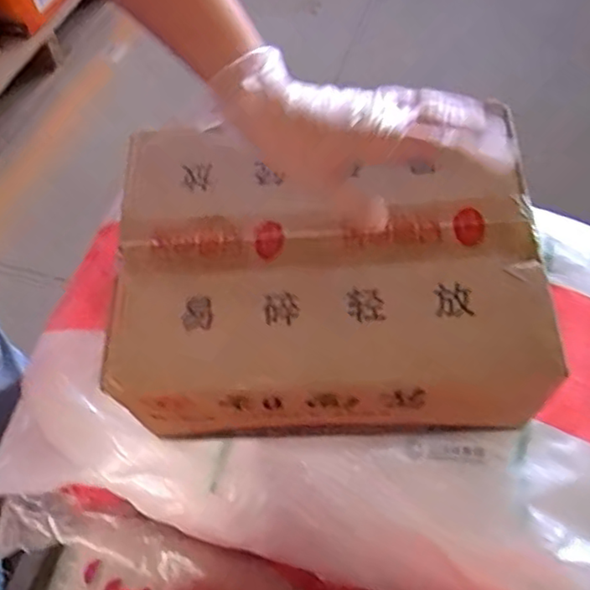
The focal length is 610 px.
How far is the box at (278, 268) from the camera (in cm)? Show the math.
Edges: (106, 338), (562, 341)
True span ≈ 37.6 cm
Apparent span = √((562 - 106)² + (341 - 338)²) = 456 px
Depth = focal length × true span / apparent span = 610 × 37.6 / 456 = 50.3 cm
